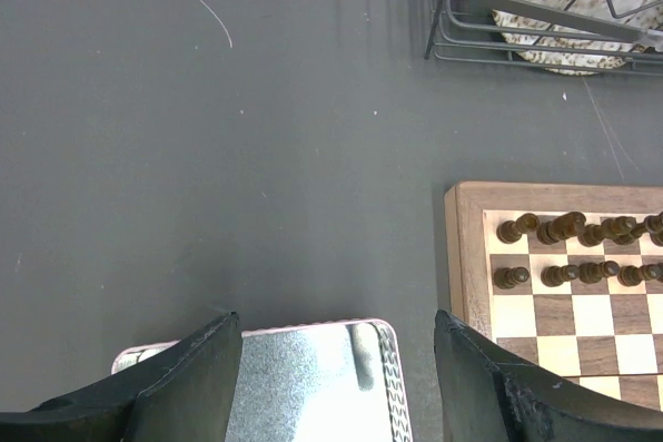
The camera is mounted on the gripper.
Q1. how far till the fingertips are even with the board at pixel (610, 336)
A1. roughly 8.4 cm

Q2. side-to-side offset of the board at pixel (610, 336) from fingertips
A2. right 20.0 cm

